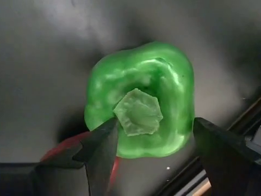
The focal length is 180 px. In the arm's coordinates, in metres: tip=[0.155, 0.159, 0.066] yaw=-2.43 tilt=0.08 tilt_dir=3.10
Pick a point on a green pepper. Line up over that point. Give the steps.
Green pepper: at (140, 103)
Going straight down, the gripper lands at: (161, 127)
Offset right in the picture ≈ -0.012 m
Offset up in the picture ≈ 0.015 m
Picture right, in the arm's axes = (cos(yaw), sin(yaw)) = (cos(-2.43), sin(-2.43)) = (-0.757, -0.653)
Picture up, in the arm's axes = (-sin(yaw), cos(yaw)) = (0.653, -0.757)
Move = offset right · picture right + offset up · picture up = -0.012 · (-0.757, -0.653) + 0.015 · (0.653, -0.757) = (0.019, -0.004) m
Target = tip + move = (0.155, 0.159) + (0.019, -0.004) = (0.174, 0.155) m
Distance to move = √(0.019² + (-0.004)²) = 0.019 m
Lined up to begin with (within 0.02 m)? 0.019 < 0.02, so yes
